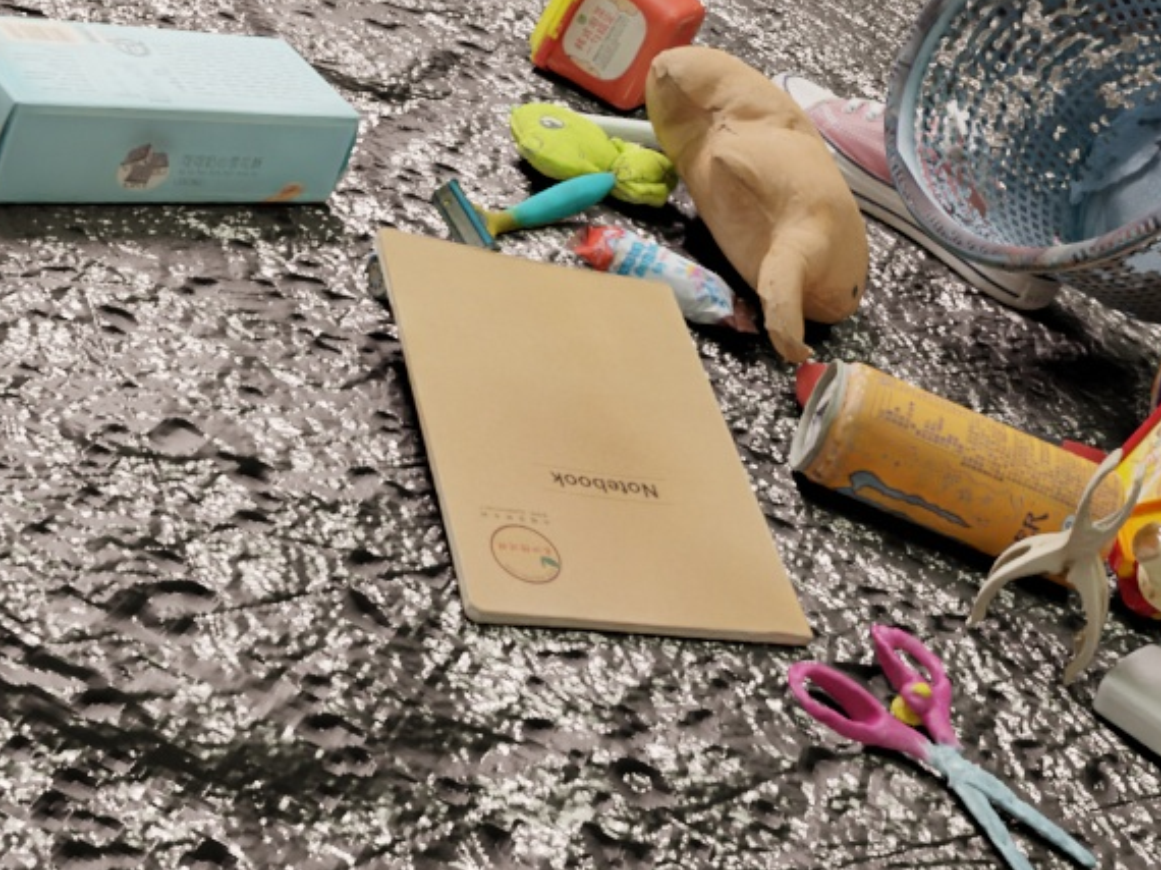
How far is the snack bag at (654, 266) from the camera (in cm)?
94.1
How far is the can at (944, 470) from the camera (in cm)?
85.1
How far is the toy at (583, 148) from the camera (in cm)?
103.9
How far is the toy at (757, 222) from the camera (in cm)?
99.2
